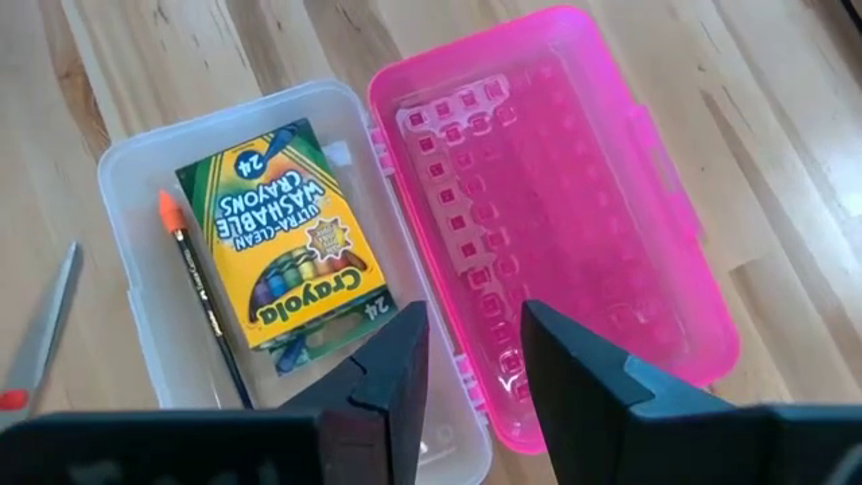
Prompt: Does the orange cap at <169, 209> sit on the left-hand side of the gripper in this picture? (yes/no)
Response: Yes

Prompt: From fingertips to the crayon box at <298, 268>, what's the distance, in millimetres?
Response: About 131 millimetres

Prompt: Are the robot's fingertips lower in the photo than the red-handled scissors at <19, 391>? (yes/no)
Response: No

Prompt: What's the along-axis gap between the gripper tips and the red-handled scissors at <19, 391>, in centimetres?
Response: About 8.2 centimetres

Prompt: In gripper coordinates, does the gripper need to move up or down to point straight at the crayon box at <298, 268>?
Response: Down

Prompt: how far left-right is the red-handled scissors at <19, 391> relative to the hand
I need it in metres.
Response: 0.220 metres to the left

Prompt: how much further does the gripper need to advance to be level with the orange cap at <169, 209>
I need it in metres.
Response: About 0.131 metres

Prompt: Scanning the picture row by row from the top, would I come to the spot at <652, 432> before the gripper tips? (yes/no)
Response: No

